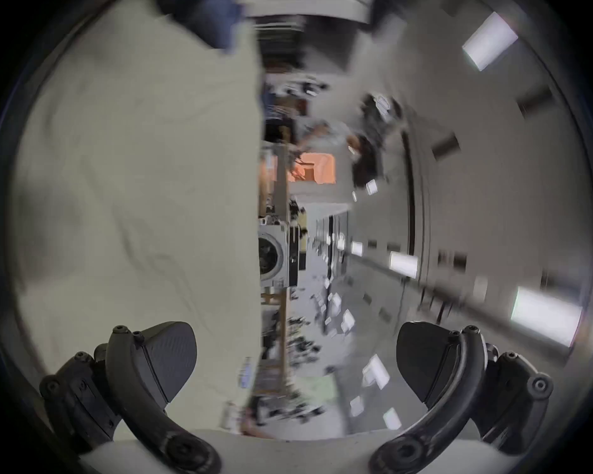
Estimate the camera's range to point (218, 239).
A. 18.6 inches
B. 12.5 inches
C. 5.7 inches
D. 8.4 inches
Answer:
A. 18.6 inches
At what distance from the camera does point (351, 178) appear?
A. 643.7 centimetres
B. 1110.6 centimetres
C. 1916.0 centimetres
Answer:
A. 643.7 centimetres
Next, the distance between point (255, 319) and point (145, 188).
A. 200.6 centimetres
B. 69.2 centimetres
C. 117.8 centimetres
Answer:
C. 117.8 centimetres
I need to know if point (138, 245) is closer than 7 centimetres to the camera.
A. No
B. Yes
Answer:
A. No
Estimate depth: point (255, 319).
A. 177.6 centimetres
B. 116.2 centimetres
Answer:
B. 116.2 centimetres
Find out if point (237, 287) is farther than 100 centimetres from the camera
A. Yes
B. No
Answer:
B. No
